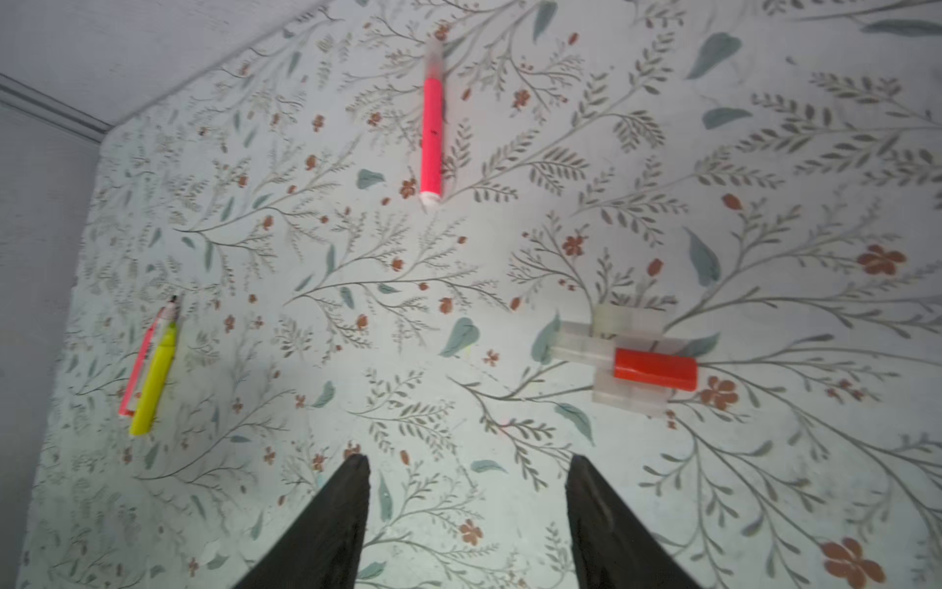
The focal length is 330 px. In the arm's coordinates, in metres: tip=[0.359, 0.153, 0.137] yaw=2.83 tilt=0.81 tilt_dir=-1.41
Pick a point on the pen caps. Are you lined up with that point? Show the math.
Pen caps: pixel (632, 357)
Where the gripper would land if lowered vertically: (549, 418)
Gap right in the image ≈ 0.049 m
Gap up in the image ≈ 0.034 m
Image right, in the arm's axes = (cos(yaw), sin(yaw)) = (cos(2.83), sin(2.83)) = (-0.952, 0.307)
Image up, in the arm's axes = (-sin(yaw), cos(yaw)) = (-0.307, -0.952)
Move = gap right * image right + gap up * image up = 0.049 * (-0.952, 0.307) + 0.034 * (-0.307, -0.952) = (-0.057, -0.017) m
Goal = tip + move = (0.359, 0.153) + (-0.057, -0.017) = (0.302, 0.136) m
Length of the move = sqrt((-0.057)^2 + (-0.017)^2) = 0.059 m
Lined up (within 0.02 m)? 0.059 >= 0.02, so no
